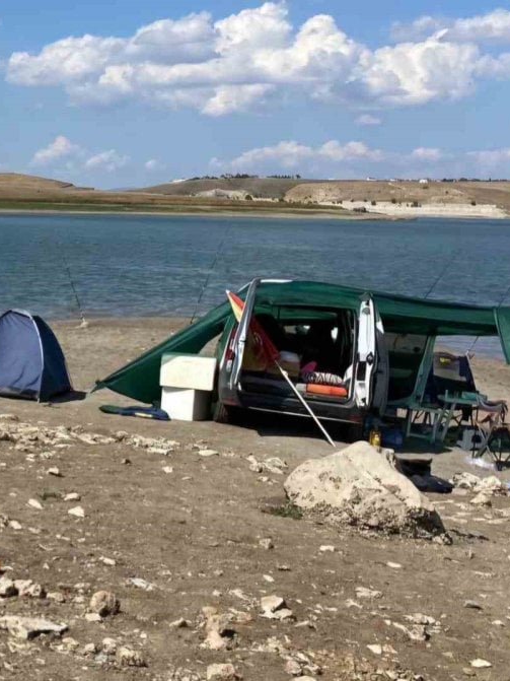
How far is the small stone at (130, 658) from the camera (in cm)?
589.1
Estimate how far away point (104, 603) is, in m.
6.508
